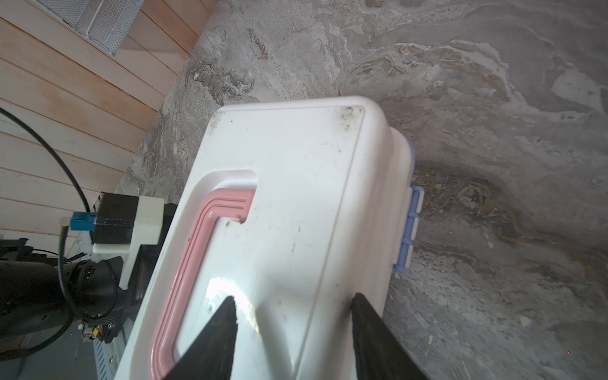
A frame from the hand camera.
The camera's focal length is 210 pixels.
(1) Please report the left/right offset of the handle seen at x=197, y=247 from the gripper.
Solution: Left: 5.9 cm.
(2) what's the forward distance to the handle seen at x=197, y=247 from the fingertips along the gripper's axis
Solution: 4.8 cm.
